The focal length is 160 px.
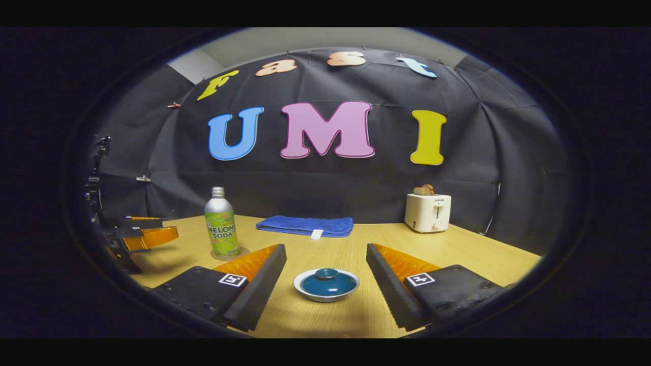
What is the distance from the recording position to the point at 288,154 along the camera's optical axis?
59.4 cm

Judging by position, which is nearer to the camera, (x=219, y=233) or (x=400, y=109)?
(x=219, y=233)

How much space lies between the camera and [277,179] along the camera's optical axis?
2.072ft

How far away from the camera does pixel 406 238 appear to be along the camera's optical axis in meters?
0.443

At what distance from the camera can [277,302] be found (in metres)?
0.155

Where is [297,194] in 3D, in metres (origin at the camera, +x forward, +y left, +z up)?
(0.644, 0.120, 0.003)

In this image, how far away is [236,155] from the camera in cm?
59.4

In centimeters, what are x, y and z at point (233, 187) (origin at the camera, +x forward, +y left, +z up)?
(65.7, 45.4, 4.4)

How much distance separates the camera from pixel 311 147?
58.2 cm

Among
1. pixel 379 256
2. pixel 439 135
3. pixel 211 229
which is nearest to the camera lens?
pixel 379 256

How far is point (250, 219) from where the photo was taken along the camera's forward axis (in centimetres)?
64.8

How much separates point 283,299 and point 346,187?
0.520m

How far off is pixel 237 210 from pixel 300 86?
75.2 centimetres

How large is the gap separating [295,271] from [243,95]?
845 mm

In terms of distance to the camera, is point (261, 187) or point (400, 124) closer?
point (400, 124)

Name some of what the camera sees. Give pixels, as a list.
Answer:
- lidded teacup (326,284)

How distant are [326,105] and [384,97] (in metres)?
0.261

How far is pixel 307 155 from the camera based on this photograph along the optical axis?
591 mm
